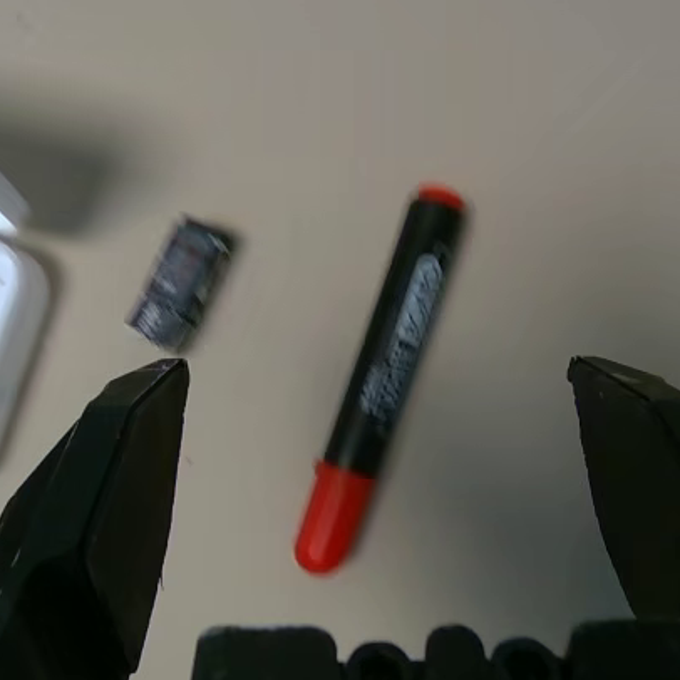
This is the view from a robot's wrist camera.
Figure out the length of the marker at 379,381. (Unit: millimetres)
127
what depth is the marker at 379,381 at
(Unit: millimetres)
202
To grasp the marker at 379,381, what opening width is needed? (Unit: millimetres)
19
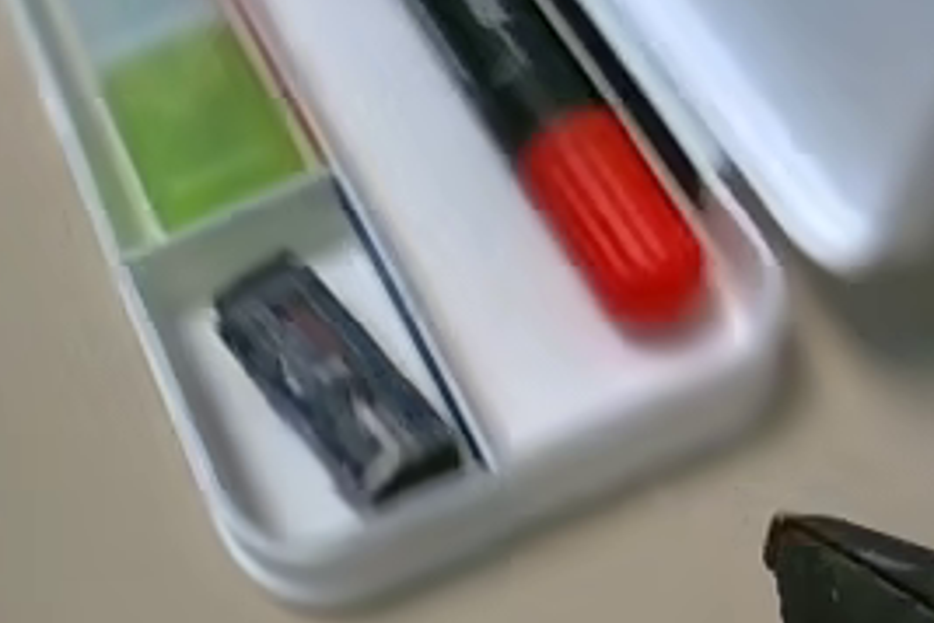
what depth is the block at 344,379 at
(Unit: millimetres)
199
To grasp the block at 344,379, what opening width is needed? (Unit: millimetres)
17
